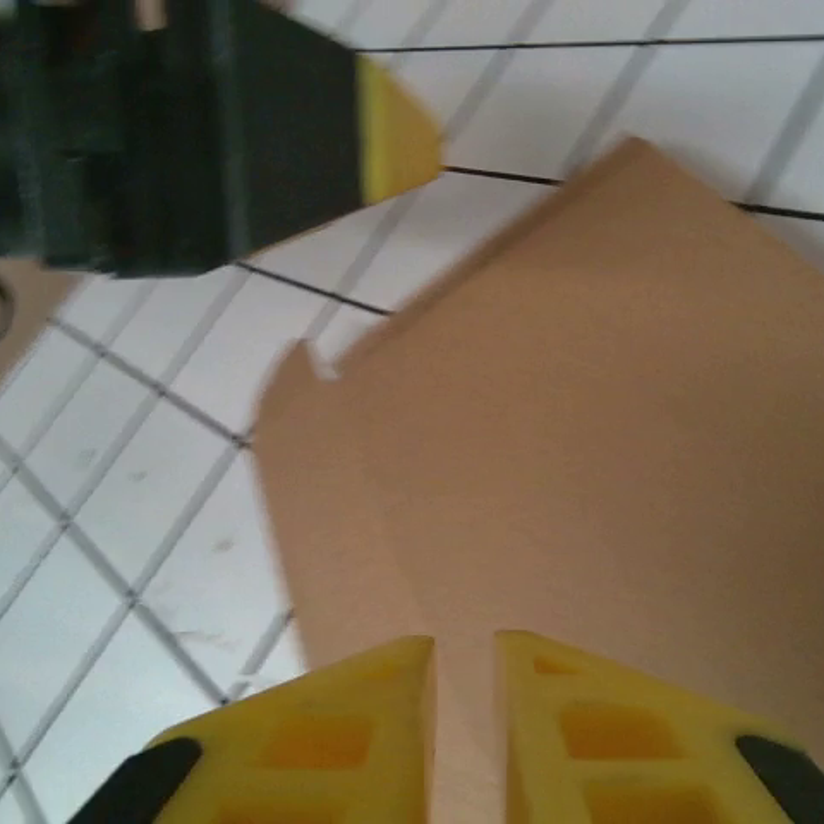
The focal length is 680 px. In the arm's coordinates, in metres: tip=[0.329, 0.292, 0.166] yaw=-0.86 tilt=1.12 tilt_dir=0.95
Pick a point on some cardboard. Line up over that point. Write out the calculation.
Cardboard: pixel (636, 442)
Where the gripper would land: (650, 762)
Offset right in the image ~ 0.012 m, after correcting for the viewing angle (in raw pixels, the point is left of the landing spot)
Offset up in the image ~ 0.090 m
Image right, in the arm's axes = (cos(yaw), sin(yaw)) = (cos(-0.86), sin(-0.86)) = (0.652, -0.758)
Image up, in the arm's axes = (-sin(yaw), cos(yaw)) = (0.758, 0.652)
Move = offset right * image right + offset up * image up = 0.012 * (0.652, -0.758) + 0.090 * (0.758, 0.652) = (0.076, 0.050) m
New position = tip + move = (0.329, 0.292) + (0.076, 0.050) = (0.405, 0.342) m
Distance to move = sqrt(0.076**2 + 0.050**2) = 0.091 m
Already lined up (within 0.02 m)? 0.091 >= 0.02, so no
